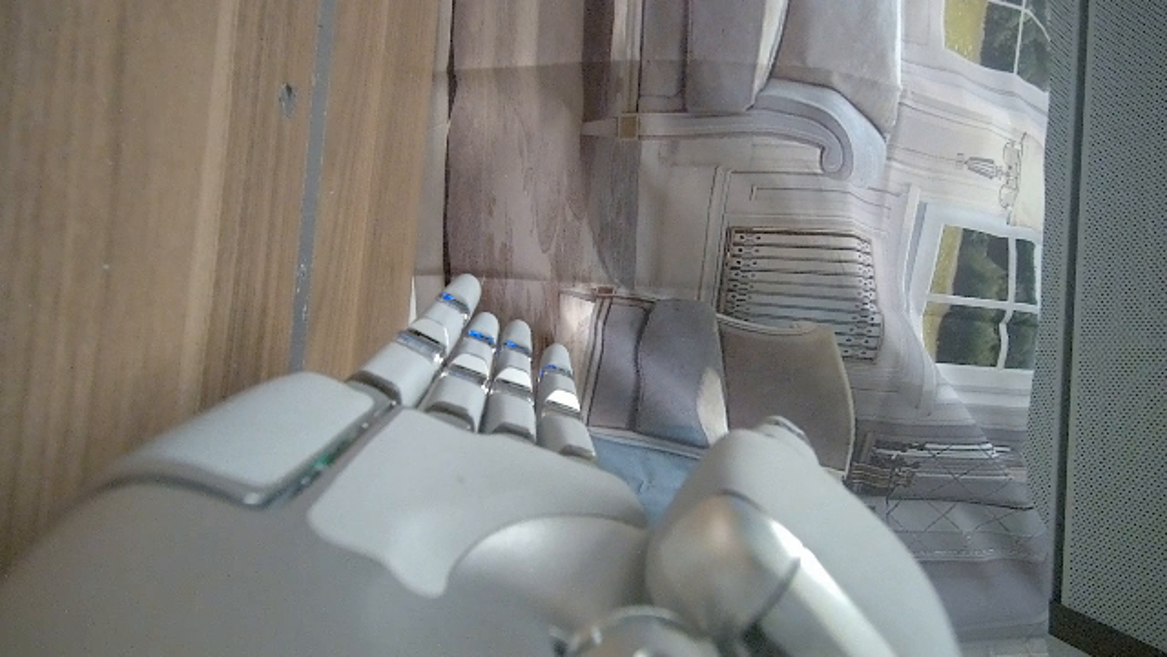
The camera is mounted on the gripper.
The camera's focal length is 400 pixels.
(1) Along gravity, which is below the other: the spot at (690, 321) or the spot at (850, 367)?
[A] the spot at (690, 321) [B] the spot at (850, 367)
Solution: [A]
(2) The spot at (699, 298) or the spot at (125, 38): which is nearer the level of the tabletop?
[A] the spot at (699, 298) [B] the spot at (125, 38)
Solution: [B]
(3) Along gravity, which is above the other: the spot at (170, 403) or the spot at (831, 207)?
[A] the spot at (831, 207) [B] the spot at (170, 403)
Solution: [A]
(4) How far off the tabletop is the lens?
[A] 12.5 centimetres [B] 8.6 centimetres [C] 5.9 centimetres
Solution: [A]
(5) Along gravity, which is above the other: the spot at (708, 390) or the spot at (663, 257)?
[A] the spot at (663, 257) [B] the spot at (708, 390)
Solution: [B]
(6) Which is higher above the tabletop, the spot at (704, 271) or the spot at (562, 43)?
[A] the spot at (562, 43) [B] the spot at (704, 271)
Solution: [B]
